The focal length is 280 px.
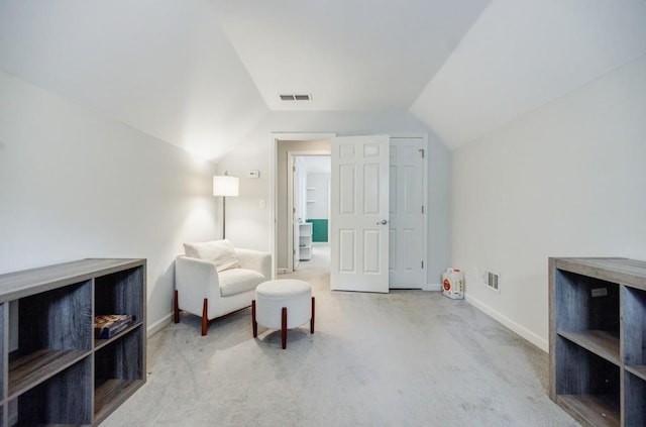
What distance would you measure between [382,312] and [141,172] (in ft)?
8.32

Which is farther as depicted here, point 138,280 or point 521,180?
point 521,180

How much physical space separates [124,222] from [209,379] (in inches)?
49.0

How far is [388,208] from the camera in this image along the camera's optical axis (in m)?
3.49

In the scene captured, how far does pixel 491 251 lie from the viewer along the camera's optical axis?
9.08 ft

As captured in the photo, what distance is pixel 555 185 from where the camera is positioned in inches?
78.5

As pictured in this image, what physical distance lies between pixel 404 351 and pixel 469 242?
172cm

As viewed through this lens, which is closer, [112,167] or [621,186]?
[621,186]

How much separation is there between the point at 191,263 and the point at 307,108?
93.7 inches

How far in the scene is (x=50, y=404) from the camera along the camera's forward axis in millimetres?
1283

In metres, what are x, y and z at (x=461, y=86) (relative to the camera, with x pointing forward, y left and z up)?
(2.57, -1.30, 1.19)

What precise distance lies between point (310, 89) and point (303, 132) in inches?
28.6

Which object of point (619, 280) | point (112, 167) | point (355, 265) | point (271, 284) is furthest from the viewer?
point (355, 265)

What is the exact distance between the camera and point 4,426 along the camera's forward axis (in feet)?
3.02

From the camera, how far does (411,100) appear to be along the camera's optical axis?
132 inches

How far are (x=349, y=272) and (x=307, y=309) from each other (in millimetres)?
1411

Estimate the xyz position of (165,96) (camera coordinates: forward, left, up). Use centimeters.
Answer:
(208, 119, 89)

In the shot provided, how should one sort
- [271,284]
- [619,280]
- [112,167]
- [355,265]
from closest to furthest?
[619,280] → [112,167] → [271,284] → [355,265]

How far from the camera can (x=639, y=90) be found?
148cm

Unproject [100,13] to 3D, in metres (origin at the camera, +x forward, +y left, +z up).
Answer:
(1.34, 1.08, 0.97)

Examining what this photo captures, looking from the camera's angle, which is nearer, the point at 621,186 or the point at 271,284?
the point at 621,186

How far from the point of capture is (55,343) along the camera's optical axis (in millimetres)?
1307

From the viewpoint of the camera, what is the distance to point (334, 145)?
11.8 ft
